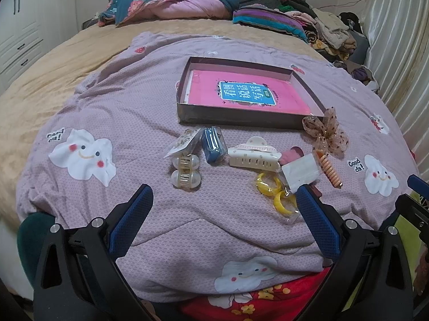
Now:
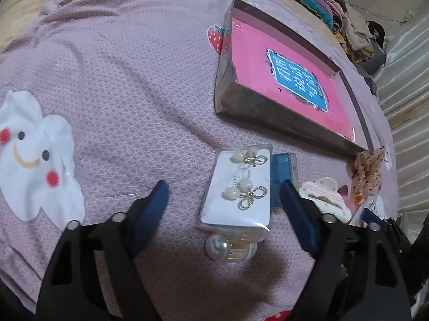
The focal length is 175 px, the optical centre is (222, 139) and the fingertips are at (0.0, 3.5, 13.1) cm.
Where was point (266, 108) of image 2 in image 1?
[197, 111]
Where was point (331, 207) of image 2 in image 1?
[258, 152]
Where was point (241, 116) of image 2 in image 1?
[192, 120]
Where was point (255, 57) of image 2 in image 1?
[206, 89]
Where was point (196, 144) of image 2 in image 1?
[167, 137]
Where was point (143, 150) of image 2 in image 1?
[143, 142]
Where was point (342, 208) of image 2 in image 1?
[271, 152]
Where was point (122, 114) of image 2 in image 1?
[133, 129]
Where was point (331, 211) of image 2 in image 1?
[256, 154]
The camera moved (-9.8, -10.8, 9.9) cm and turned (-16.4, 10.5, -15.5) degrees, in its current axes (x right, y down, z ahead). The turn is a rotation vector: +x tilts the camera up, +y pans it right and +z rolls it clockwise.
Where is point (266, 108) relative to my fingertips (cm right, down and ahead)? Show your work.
Match in image 1: (197, 111)
Lens distortion: small
Without the rotation = (197, 111) rotated by (16.4, -10.5, 15.5) degrees = (176, 42)
Shift in x = 176 - 266 = -90 px
Pixels from centre = 176 - 222 = -46 px
Depth = (focal length * move right - pixels from centre * move ahead) / shift = (175 * (-9.8) - (-46) * 9.9) / (-90) = (-1715 - (-455.4)) / (-90) = -1259.6 / (-90) = 14.0 cm
Right of the camera = (x - centre x) * depth / focal length = (266 - 222) * 14.0 / 175 = 3.5 cm
Down from the camera = (y - centre y) * depth / focal length = (108 - 139) * 14.0 / 175 = -2.5 cm
Offset = (right, down, depth) - fingertips = (3.5, -2.5, 14.0) - (0.0, 3.5, 13.1) = (3.5, -6.0, 0.9) cm
Between the fingers? no
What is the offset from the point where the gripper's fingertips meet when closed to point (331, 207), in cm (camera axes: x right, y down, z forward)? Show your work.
Match in image 1: (258, 152)
Lens distortion: too large to triangulate
Estimated depth ≈ 13.6 cm
Right of the camera ≈ 10.5 cm
Down from the camera ≈ 6.6 cm
Offset = (right, down, depth) - fingertips = (10.5, 6.6, 13.6) - (0.0, 3.5, 13.1) = (10.5, 3.1, 0.5) cm
Between the fingers? no
